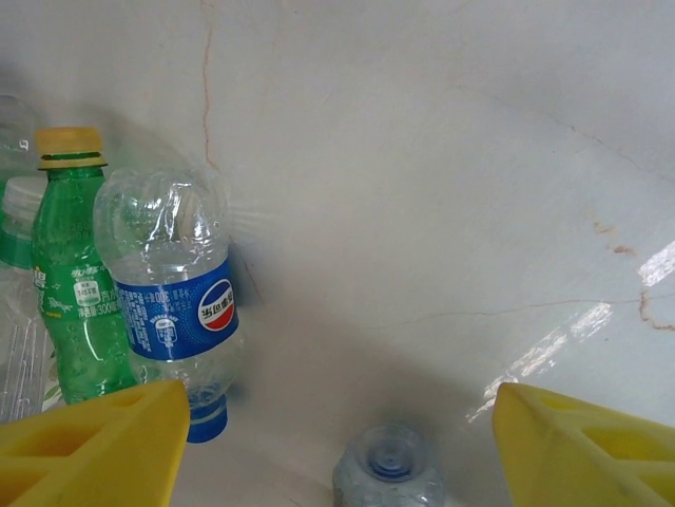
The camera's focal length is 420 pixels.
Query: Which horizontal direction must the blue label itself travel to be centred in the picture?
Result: right
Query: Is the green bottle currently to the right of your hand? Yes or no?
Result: no
